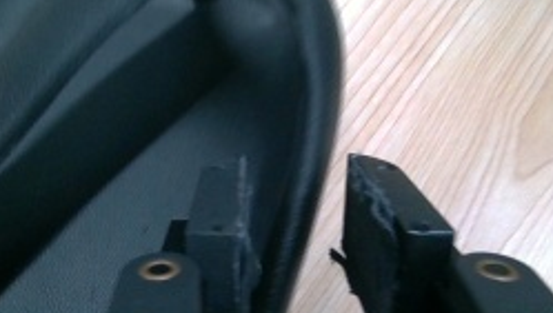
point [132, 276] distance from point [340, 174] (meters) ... 0.105
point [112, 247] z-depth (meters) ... 0.129
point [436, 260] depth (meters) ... 0.074
